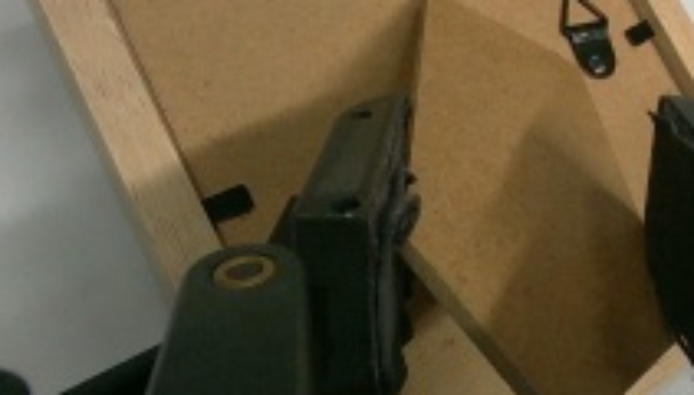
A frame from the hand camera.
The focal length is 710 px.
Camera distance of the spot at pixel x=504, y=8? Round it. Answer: About 0.14 meters.
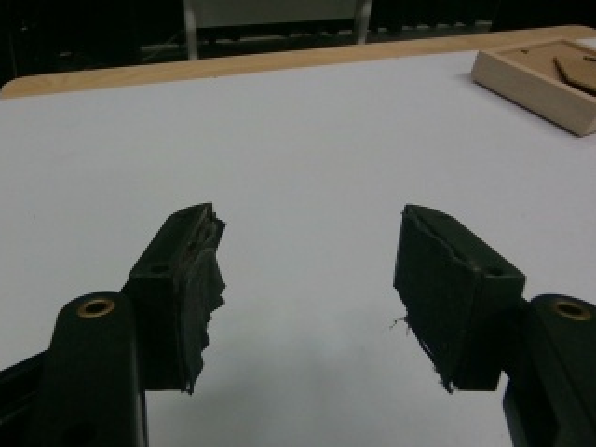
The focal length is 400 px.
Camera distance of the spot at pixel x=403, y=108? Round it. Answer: About 0.36 meters.
